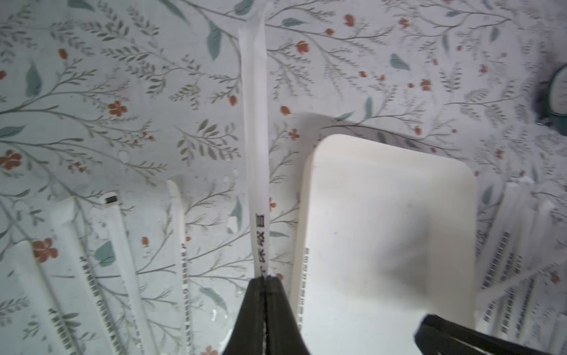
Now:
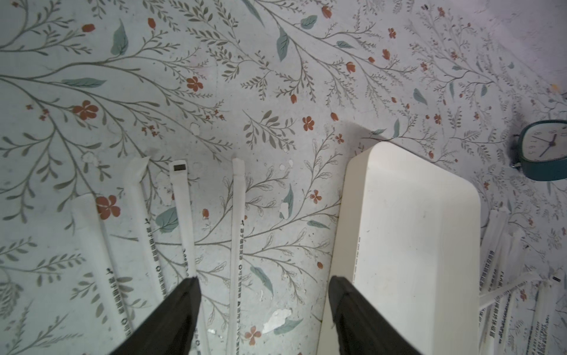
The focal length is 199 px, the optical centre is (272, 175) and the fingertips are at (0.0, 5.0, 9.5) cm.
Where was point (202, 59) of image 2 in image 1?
[123, 79]
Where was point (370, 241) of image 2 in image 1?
[338, 243]
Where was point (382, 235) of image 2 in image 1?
[351, 236]
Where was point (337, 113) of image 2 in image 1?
[288, 106]
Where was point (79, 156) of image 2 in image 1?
[11, 206]
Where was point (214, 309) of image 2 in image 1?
[165, 334]
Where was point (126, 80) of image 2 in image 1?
[45, 121]
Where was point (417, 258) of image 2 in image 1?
[400, 254]
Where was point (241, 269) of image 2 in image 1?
[187, 292]
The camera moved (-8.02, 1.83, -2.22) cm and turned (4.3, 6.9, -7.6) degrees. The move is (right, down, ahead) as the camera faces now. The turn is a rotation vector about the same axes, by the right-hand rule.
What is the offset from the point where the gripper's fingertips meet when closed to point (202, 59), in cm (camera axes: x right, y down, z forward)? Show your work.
In image 1: (123, 79)
Lens distortion: small
Corrected for the turn = (123, 79) rotated by (-4.3, -6.9, 7.6) degrees = (103, 67)
Parallax in x = 103 − 202 = -99 px
Pixels from centre = 103 − 272 = -169 px
Depth = (focal length × move right − pixels from centre × move ahead) ÷ parallax = (199 × (-8.02) − (-169) × (-2.22)) ÷ (-99) = (-1595.98 − 375.18) ÷ (-99) = -1971.16 ÷ (-99) = 19.9 cm
Right of the camera ≈ -7.0 cm
Down from the camera ≈ -10.9 cm
From the fingertips = (right, down, depth) − fingertips = (-7.0, -10.9, 19.9) − (0.0, 5.0, 9.5) = (-7.0, -15.9, 10.4) cm
Between the fingers? no
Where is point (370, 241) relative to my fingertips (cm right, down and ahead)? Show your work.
In image 1: (338, 243)
Lens distortion: small
Corrected for the turn = (338, 243) rotated by (-4.3, -6.9, 7.6) degrees = (303, 264)
Parallax in x = 303 − 370 = -67 px
Pixels from centre = 303 − 272 = 31 px
Depth = (focal length × move right − pixels from centre × move ahead) ÷ parallax = (199 × (-8.02) − 31 × (-2.22)) ÷ (-67) = (-1595.98 − (-68.82)) ÷ (-67) = -1527.16 ÷ (-67) = 22.8 cm
Right of the camera ≈ 11.3 cm
Down from the camera ≈ 7.1 cm
From the fingertips = (right, down, depth) − fingertips = (11.3, 7.1, 22.8) − (0.0, 5.0, 9.5) = (11.3, 2.1, 13.3) cm
Between the fingers? no
